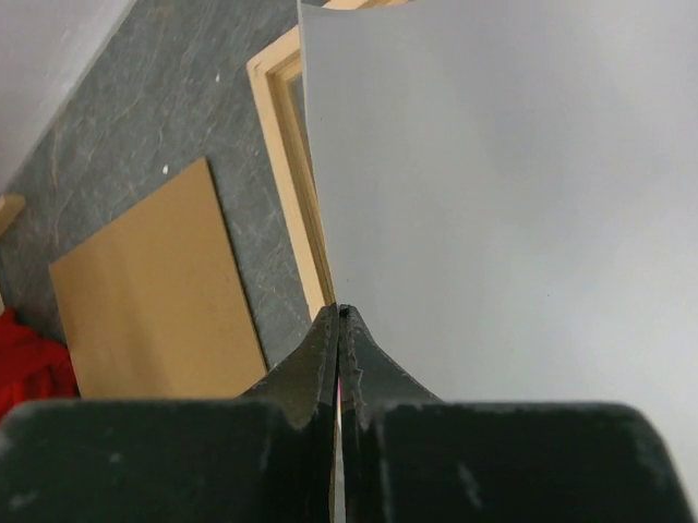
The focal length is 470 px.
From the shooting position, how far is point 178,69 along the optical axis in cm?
39.3

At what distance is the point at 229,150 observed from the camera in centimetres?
36.7

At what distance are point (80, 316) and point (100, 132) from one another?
0.675 ft

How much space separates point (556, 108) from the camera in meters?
0.230

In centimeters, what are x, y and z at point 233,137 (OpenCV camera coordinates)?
(-8.9, -9.6, 36.4)

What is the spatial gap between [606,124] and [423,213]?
0.099 meters

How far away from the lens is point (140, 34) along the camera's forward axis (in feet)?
1.376

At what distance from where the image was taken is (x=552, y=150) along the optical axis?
0.761 feet

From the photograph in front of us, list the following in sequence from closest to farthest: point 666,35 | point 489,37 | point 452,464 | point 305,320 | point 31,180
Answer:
point 452,464
point 666,35
point 489,37
point 305,320
point 31,180

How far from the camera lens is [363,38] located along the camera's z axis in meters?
0.282

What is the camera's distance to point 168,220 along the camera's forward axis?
1.361 feet

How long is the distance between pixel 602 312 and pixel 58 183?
55.1cm

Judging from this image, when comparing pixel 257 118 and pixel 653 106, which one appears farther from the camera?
pixel 257 118

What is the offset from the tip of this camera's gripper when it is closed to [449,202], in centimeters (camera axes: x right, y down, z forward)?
(5.9, -5.0, 11.1)

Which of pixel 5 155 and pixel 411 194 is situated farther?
pixel 5 155

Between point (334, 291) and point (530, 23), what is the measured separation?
0.600 feet

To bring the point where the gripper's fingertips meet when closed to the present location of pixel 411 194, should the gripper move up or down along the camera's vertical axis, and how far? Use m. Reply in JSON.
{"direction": "up", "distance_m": 0.056}

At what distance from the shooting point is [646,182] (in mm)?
212

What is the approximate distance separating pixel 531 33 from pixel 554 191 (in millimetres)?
79

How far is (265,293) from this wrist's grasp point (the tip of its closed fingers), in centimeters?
21.9

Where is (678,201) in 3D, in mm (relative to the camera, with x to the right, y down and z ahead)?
(145, -27, 207)

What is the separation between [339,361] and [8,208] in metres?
0.644

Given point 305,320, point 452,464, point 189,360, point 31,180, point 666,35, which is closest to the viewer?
point 452,464

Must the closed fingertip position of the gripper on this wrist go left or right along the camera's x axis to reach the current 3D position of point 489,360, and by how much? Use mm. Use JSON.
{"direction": "right", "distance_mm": 79}

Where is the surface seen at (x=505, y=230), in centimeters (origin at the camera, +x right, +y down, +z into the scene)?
(8.2, -1.6, 24.7)

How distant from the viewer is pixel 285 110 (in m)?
0.319

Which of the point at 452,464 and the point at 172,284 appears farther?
the point at 172,284
